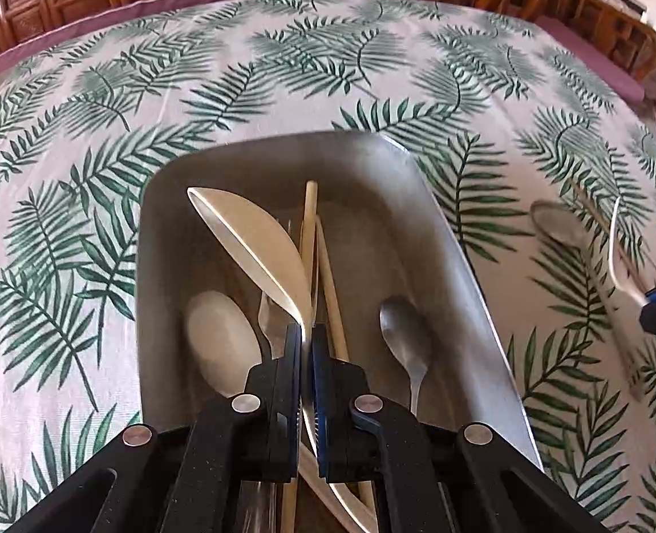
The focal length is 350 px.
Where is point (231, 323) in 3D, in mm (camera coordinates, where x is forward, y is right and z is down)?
(144, -41, 25)

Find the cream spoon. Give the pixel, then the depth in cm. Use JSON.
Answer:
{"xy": [250, 242], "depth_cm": 12.5}

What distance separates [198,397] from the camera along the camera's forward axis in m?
0.14

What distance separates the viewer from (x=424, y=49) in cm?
33.3

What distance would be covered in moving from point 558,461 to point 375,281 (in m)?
0.14

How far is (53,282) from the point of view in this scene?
0.16 metres

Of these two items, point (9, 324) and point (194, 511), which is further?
point (9, 324)

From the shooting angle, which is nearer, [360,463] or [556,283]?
[360,463]

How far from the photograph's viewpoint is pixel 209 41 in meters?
0.32

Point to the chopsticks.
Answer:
(324, 270)

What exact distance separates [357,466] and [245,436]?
2.7 cm

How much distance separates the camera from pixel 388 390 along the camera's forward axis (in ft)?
0.50

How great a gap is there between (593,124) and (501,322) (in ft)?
1.06

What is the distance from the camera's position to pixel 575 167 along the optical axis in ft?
0.83

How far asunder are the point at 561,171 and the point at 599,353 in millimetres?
160

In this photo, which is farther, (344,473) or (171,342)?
(171,342)

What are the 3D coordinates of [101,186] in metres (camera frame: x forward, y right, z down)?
(0.203, -0.157, -0.054)

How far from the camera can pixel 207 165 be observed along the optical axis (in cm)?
15.2

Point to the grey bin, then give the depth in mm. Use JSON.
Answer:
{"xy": [456, 259], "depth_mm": 132}

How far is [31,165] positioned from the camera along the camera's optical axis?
21.0 centimetres
